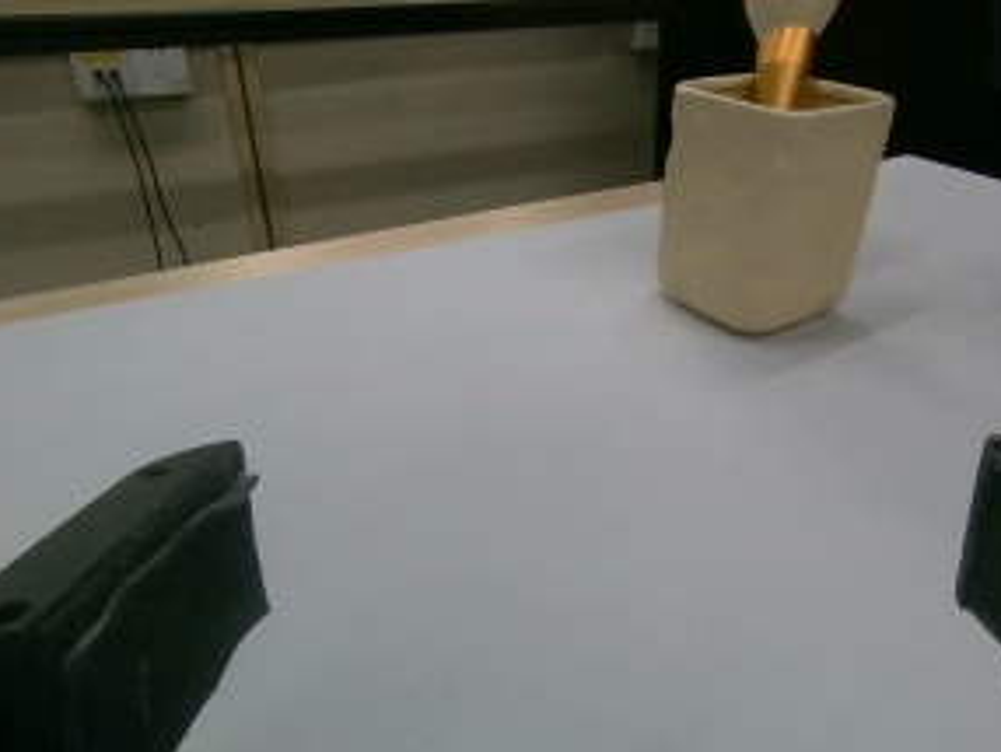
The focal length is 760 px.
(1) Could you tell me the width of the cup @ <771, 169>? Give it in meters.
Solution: Around 0.096 m, I'd say.
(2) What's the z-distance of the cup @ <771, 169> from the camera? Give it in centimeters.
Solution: It's 33.0 cm away.
